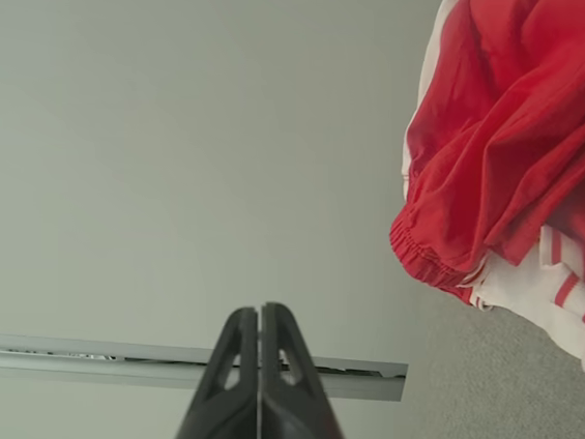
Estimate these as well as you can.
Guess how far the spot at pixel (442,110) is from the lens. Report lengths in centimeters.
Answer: Approximately 34.2 cm.
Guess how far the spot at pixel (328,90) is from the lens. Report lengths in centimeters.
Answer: Approximately 70.1 cm.
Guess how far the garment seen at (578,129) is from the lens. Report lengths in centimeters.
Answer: Approximately 23.1 cm.
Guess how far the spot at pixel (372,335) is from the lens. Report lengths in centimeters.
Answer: Approximately 78.5 cm.
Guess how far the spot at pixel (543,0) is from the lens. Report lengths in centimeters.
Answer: Approximately 26.1 cm.
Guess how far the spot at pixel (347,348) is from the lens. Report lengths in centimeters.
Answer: Approximately 78.9 cm.
